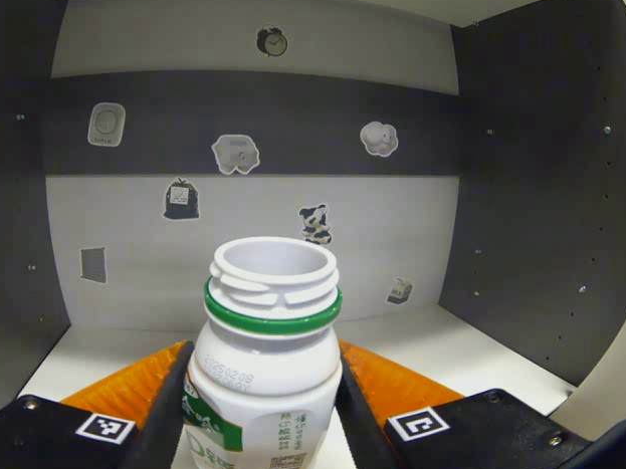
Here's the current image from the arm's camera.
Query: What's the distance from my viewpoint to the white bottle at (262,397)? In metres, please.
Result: 0.08 metres from the camera.
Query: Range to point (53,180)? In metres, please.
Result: Maybe 0.25 metres.
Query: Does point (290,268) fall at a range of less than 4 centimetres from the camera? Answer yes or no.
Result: no
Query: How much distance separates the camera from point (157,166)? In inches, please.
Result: The depth is 11 inches.
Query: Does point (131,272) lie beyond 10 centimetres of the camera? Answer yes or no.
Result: yes
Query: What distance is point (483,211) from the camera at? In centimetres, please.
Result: The depth is 36 centimetres.
